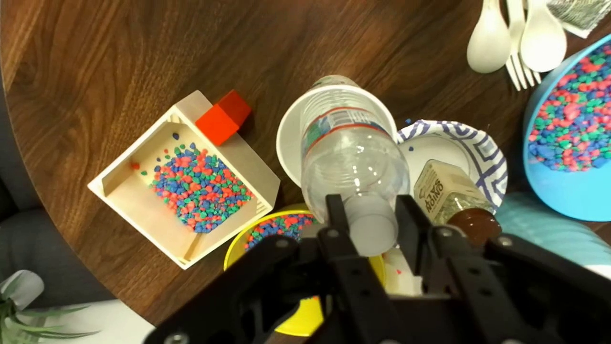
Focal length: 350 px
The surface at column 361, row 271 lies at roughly 3.8 in from the camera.
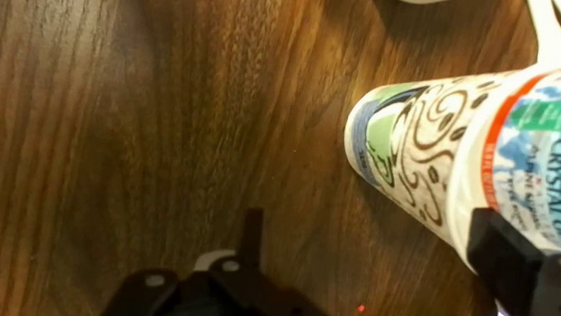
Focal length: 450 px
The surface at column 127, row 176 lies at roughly 9.3 in from the camera.
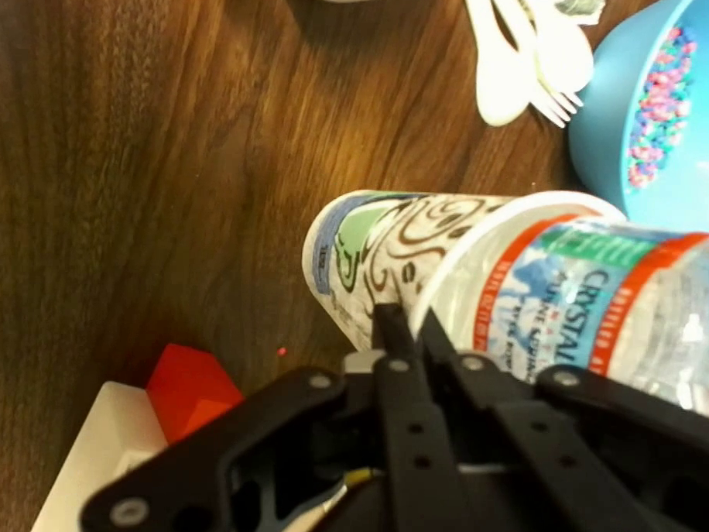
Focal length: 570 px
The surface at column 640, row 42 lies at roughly 13.4 in from the camera.
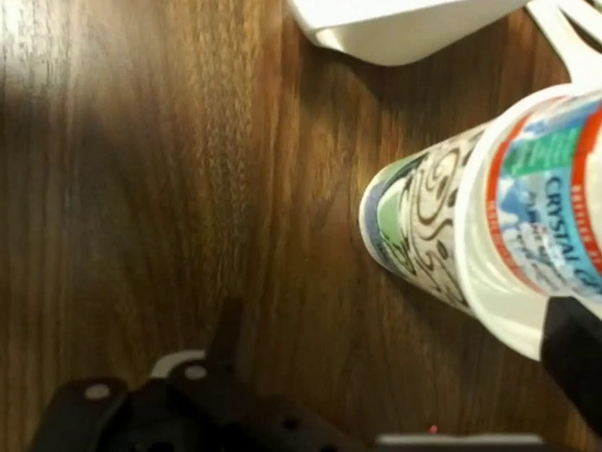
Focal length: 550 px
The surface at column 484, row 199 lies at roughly 6.7 in from the camera.
